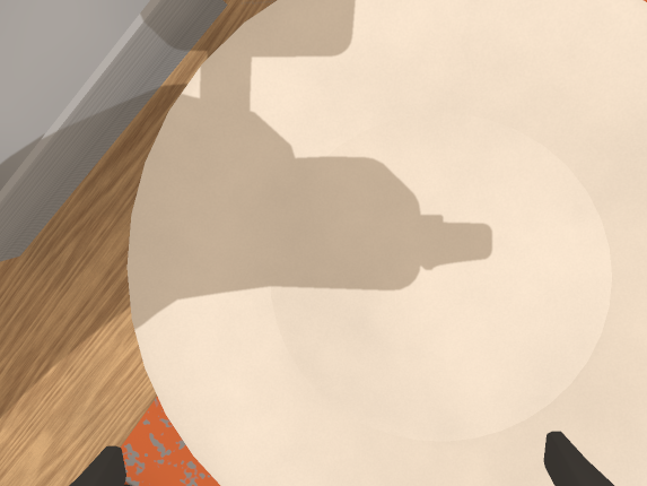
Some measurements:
pixel (404,138) depth from viewpoint ... 7.0 inches
depth reading for the plate at (456,251) ... 7.2 inches
the tray at (6,92) camera distance ... 8.0 inches
the plate at (456,251) to the tray at (6,92) dist ... 6.9 inches
